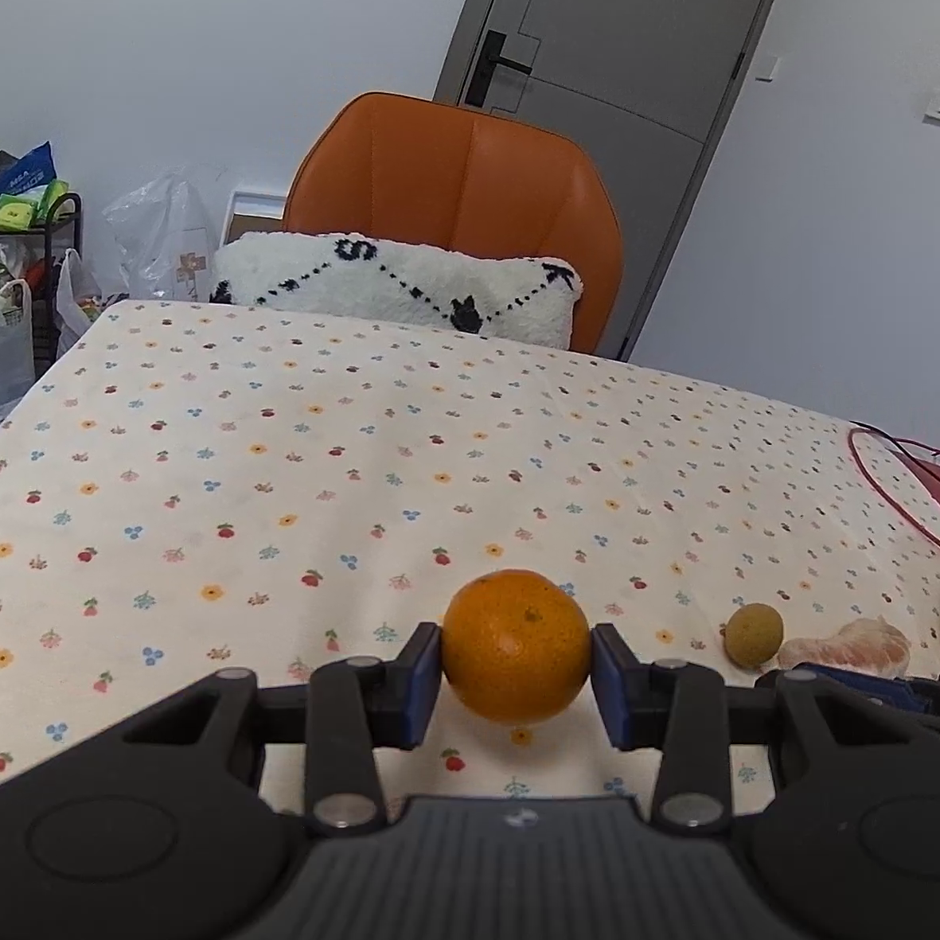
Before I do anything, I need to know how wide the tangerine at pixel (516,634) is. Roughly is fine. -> Around 4 centimetres, I'd say.
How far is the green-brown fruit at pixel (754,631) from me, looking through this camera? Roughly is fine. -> 22 centimetres from the camera.
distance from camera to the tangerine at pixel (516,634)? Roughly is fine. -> That's 13 centimetres.
